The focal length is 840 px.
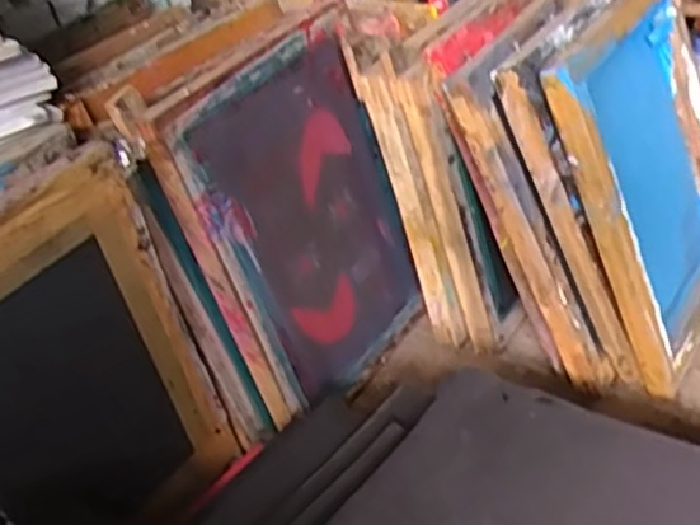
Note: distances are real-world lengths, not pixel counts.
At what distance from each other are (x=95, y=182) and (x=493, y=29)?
50.8 cm

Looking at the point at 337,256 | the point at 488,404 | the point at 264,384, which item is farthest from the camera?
the point at 337,256

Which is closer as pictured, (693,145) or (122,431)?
(122,431)

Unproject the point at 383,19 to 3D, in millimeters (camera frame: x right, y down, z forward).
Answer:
(44, -319, 1121)

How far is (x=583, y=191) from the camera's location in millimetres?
952

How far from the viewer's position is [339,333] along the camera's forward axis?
108.3 centimetres

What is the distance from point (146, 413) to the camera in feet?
2.959

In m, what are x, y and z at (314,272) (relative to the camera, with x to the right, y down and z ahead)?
(-0.044, 0.013, 1.048)

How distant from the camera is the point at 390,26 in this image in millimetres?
1117

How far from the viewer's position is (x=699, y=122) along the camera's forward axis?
1.164 m

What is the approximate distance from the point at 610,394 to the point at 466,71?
0.448 m

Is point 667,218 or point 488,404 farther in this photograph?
point 667,218

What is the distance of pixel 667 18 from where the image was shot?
3.631 feet

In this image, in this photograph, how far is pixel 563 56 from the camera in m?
0.930

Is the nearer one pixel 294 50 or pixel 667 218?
pixel 294 50

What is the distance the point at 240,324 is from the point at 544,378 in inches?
16.32

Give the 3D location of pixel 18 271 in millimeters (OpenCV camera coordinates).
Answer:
(-294, 8, 750)

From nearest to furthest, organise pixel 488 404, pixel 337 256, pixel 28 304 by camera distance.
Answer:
1. pixel 28 304
2. pixel 488 404
3. pixel 337 256

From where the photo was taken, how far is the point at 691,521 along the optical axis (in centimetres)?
75.2

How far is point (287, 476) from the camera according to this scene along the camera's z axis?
0.885 metres

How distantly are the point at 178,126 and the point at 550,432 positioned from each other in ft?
1.596

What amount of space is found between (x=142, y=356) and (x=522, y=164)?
18.45 inches

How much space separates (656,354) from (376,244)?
379 millimetres
